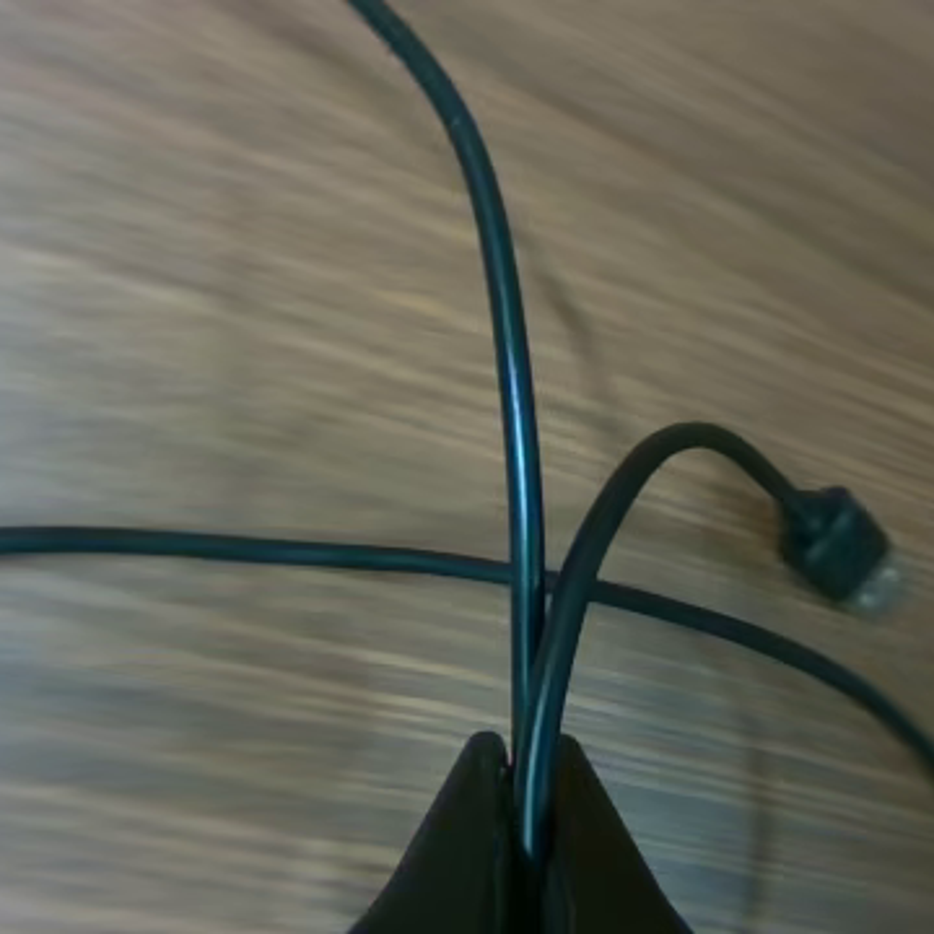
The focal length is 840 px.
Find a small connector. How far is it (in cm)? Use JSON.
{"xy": [836, 546], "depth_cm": 15.5}
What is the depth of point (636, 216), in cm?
15.9
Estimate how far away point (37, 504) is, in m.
0.114
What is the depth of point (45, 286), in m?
0.120
